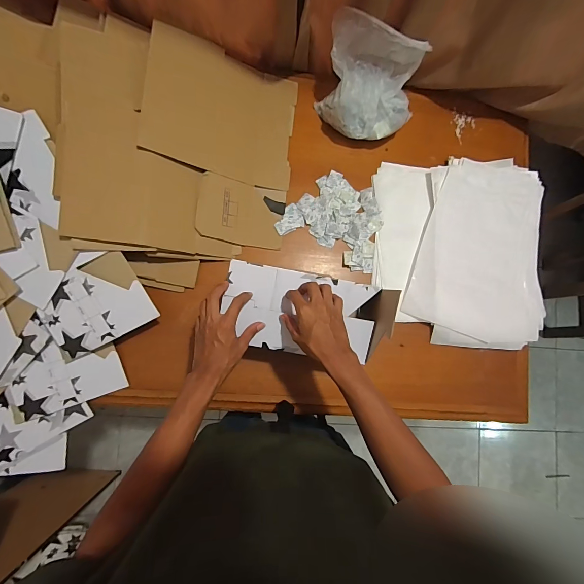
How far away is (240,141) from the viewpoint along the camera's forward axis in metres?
0.775

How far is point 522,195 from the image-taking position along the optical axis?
76.9 cm

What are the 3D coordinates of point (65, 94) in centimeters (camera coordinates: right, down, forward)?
(-40.8, -35.3, 61.7)

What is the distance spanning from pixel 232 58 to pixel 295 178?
0.286 metres

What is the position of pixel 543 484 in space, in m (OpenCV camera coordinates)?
(1.234, 0.948, 1.488)

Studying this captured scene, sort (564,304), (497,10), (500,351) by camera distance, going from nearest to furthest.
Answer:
(497,10)
(500,351)
(564,304)

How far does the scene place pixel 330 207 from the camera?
737mm

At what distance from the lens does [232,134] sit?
762 mm

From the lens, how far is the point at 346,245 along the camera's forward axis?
2.431 ft

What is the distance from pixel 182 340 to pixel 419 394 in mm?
555

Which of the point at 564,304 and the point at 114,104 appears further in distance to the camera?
the point at 564,304

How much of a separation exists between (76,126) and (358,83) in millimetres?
551

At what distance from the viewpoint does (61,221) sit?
1.928 feet

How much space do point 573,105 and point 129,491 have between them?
1.144 metres

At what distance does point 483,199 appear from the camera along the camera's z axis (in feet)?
2.482

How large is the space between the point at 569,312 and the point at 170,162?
1853mm

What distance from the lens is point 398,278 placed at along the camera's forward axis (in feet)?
2.383

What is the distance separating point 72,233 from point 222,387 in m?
0.401

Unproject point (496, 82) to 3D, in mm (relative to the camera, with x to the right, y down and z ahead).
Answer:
(444, -449, 713)

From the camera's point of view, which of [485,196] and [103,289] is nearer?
[103,289]

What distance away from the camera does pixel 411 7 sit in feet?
2.052

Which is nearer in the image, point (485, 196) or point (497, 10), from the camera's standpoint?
point (497, 10)

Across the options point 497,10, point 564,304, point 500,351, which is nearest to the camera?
point 497,10
